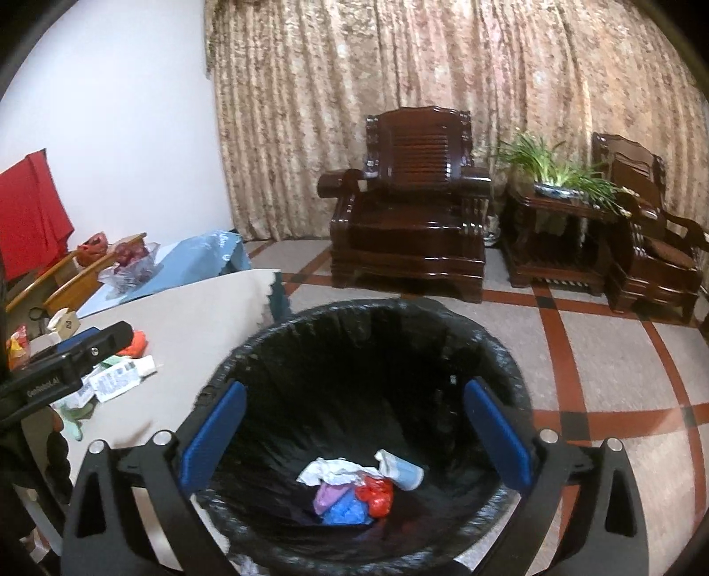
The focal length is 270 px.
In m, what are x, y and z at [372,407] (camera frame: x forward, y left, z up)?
(0.417, -0.029, -0.170)

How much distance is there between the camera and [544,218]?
152.0cm

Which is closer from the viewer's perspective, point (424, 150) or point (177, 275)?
point (177, 275)

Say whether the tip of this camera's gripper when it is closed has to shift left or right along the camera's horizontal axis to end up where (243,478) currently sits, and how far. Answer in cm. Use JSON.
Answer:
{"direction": "left", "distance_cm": 11.9}

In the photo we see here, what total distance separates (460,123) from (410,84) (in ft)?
1.551

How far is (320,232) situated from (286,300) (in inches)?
70.36

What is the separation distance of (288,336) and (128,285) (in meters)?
0.727

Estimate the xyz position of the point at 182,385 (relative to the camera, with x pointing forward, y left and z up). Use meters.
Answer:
(0.318, 0.244, -0.118)

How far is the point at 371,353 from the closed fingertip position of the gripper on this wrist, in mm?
257

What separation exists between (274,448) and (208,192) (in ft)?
8.494

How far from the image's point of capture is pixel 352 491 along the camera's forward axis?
358 millimetres

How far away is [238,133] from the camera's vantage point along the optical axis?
81.34 inches

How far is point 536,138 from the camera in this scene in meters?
1.151

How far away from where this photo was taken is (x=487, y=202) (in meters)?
1.168

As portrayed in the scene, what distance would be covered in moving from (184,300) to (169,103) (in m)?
2.316

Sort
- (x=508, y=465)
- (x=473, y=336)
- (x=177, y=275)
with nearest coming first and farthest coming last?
(x=508, y=465) < (x=473, y=336) < (x=177, y=275)

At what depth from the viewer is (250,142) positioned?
2078 mm

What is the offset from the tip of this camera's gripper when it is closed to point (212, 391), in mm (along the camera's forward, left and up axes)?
(134, 160, -63)

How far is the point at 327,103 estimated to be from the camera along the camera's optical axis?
5.695 feet

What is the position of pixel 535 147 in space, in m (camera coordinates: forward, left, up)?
(1.082, -1.007, 0.861)

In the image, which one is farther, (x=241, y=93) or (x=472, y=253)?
(x=241, y=93)

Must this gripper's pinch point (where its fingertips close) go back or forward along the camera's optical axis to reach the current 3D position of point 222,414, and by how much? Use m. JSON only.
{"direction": "back", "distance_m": 0.044}

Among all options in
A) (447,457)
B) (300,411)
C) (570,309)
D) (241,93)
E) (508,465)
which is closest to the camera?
(508,465)

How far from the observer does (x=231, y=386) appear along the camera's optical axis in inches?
3.93

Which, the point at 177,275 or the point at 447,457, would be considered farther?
the point at 177,275

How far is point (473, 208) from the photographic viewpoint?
110.2cm

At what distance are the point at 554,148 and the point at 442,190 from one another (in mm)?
881
